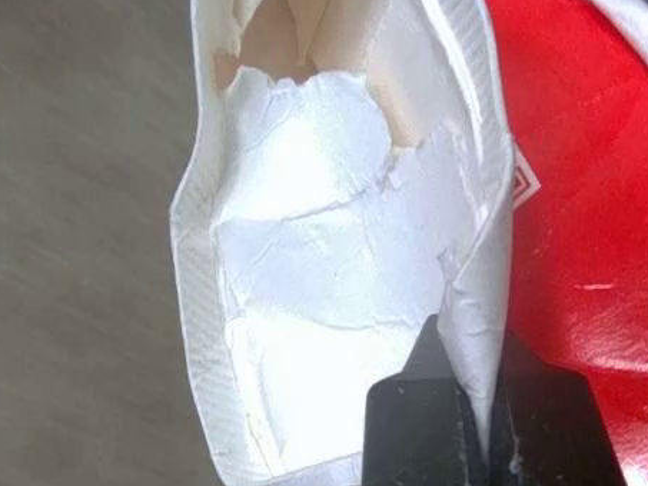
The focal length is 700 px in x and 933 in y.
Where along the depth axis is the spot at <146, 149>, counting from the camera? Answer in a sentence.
The spot at <146, 149> has a depth from the camera of 56 cm.
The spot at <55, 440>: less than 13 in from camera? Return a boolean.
false
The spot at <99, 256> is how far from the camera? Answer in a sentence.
Measured from the camera, the spot at <99, 256> is 51 cm away.
